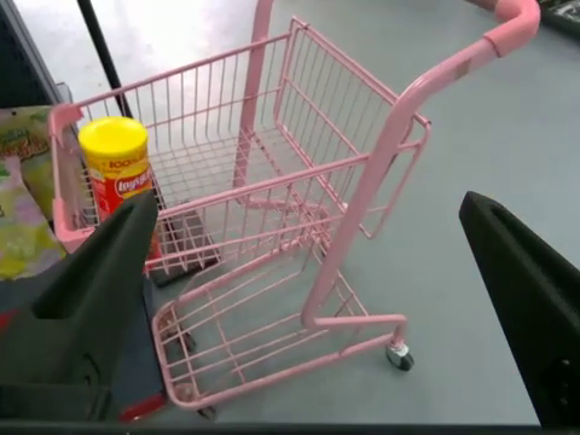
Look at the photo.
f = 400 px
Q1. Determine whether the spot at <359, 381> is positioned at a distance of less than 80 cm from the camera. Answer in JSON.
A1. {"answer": false}

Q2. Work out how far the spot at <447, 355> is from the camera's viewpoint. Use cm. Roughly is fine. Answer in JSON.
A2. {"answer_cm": 114}

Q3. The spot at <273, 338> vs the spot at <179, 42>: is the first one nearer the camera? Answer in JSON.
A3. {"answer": true}

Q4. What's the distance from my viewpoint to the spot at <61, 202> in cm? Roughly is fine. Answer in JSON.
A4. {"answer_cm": 47}

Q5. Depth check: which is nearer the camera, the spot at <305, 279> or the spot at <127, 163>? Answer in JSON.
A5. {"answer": "spot at <127, 163>"}

